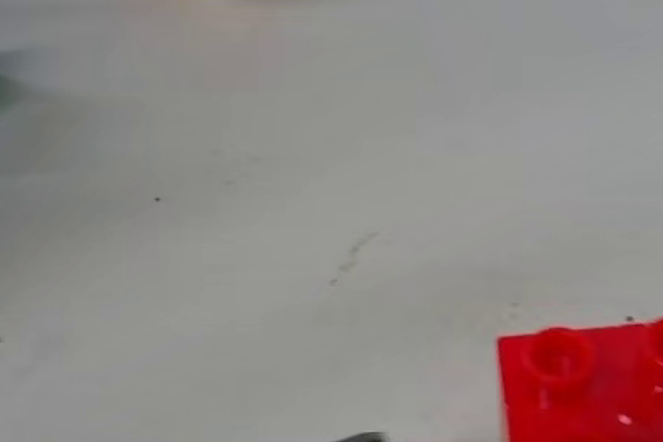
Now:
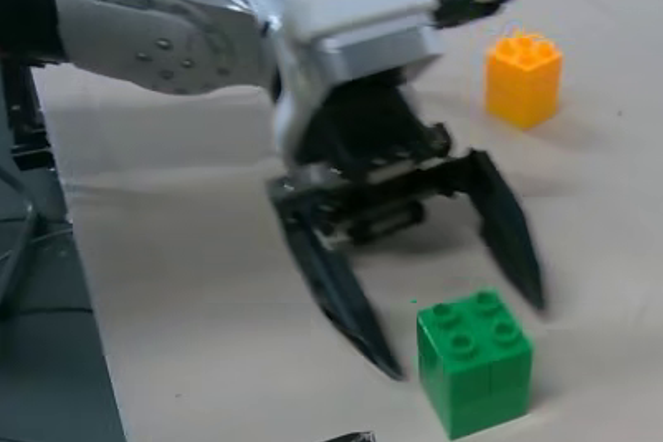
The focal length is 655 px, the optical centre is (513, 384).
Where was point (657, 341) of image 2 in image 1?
[400, 317]
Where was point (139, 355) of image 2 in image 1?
out of view
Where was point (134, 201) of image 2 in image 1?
out of view
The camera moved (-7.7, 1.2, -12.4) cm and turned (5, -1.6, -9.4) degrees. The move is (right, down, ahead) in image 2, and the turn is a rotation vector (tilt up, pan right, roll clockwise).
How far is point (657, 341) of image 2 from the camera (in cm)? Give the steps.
Same point in image 1: (400, 317)
Lens distortion: small
Without the rotation = (400, 317) rotated by (-5, 1.6, 9.4) degrees = (427, 358)
Disparity in x = 427 - 657 = -230 px
Pixels from centre = 427 - 513 = -86 px
Depth = (focal length · move right - pixels from centre · move ahead) / disparity = (655 · (-7.7) - (-86) · (-12.4)) / (-230) = (-5043.5 - 1066.4) / (-230) = -6109.9 / (-230) = 26.6 cm
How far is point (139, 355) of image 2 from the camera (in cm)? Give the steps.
Same point in image 1: out of view, so can't triangulate
Estimated depth ≈ 24.4 cm
